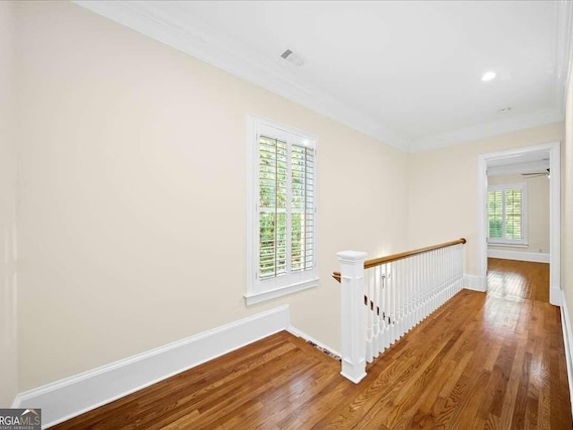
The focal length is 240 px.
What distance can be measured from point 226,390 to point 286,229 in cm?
157

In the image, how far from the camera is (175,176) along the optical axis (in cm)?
209

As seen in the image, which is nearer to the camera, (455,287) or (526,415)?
(526,415)

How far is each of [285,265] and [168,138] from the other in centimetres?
173

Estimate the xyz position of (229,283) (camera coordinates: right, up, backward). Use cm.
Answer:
(-56, -68, -238)

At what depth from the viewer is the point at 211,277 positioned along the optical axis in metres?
2.28

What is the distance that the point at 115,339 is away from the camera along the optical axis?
181 cm

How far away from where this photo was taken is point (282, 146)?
9.12 feet

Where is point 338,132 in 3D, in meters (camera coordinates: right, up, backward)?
(0.80, 1.24, -3.53)

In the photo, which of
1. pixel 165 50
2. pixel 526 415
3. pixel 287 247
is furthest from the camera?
pixel 287 247

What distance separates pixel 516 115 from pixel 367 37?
129 inches

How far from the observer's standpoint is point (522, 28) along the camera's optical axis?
6.47ft

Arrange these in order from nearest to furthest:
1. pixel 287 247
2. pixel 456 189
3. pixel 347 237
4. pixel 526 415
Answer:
pixel 526 415
pixel 287 247
pixel 347 237
pixel 456 189

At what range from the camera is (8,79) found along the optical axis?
56.4 inches

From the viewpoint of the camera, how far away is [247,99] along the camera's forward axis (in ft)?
8.28

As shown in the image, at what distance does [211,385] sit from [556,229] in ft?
16.3

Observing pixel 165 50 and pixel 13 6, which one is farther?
pixel 165 50

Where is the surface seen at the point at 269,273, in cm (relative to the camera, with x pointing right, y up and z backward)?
(-18, -64, -264)

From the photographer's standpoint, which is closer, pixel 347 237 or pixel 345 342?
pixel 345 342

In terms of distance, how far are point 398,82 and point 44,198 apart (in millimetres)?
3544

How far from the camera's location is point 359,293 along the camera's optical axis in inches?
74.0

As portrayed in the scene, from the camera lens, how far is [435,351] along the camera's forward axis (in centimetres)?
221

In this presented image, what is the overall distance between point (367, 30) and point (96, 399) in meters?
3.57
